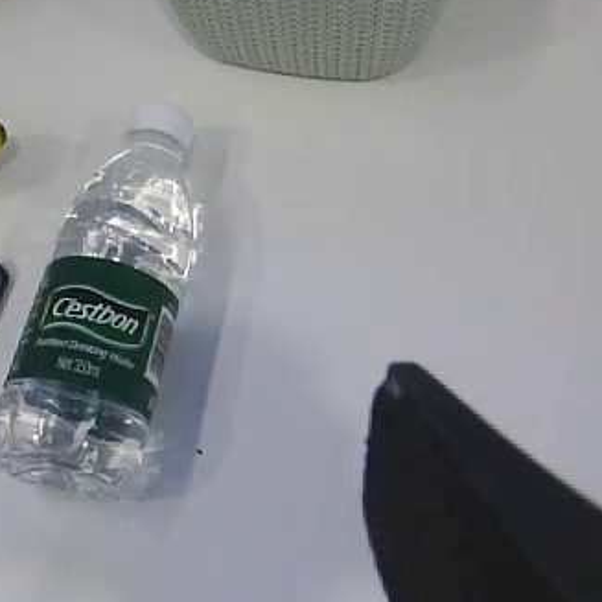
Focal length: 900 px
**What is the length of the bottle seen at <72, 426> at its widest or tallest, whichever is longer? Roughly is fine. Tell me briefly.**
Lengthwise, the bottle seen at <72, 426> comes in at around 169 mm.

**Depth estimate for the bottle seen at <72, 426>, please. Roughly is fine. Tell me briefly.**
The distance between the lens and the bottle seen at <72, 426> is 335 mm.

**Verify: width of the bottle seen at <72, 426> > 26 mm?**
Yes

